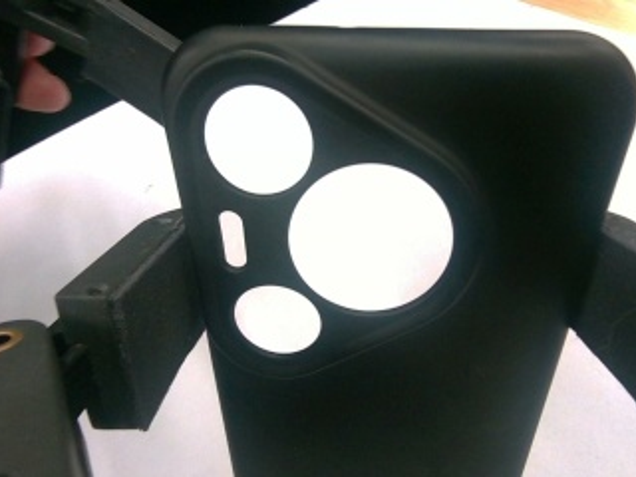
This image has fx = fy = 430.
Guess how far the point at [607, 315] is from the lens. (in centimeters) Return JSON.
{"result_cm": 7.4}
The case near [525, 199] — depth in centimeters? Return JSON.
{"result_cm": 6.5}
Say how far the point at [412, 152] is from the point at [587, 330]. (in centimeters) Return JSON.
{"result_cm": 4.9}
